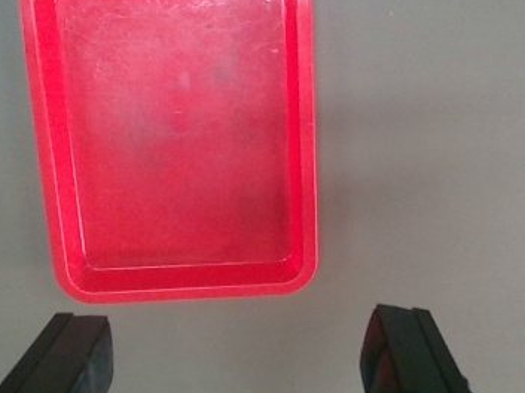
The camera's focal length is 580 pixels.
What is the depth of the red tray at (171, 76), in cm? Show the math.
Physical size ≈ 26.2 cm
Edges: (36, 134), (312, 124)
Apparent size = √((312 - 36)² + (134 - 124)²) = 276 px
Depth = focal length · physical size / apparent size = 580 · 26.2 / 276 = 55.1 cm
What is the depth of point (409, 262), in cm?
61.7
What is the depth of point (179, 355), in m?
0.632
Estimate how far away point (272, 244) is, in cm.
60.4
